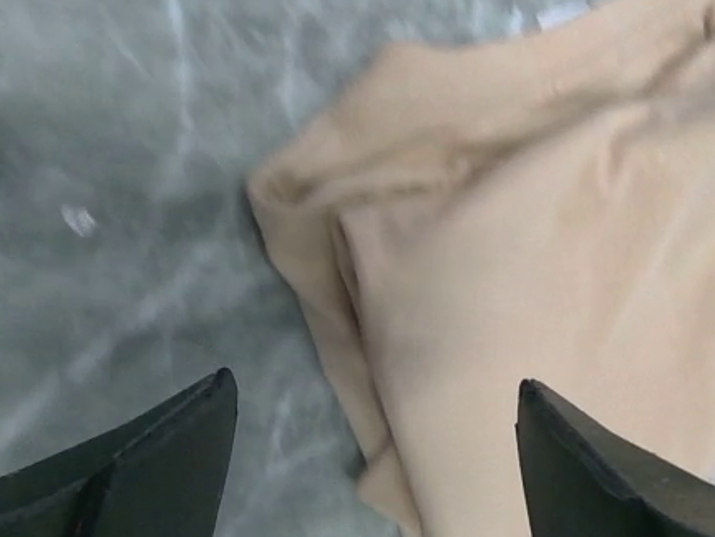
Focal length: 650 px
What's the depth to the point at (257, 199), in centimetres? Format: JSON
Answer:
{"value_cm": 19.5}
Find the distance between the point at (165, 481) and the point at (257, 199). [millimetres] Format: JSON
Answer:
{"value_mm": 104}
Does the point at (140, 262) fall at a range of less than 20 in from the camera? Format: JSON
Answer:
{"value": true}
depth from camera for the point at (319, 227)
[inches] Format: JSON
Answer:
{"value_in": 7.8}
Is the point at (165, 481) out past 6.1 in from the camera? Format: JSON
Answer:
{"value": false}
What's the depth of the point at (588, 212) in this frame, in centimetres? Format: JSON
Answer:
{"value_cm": 24.6}
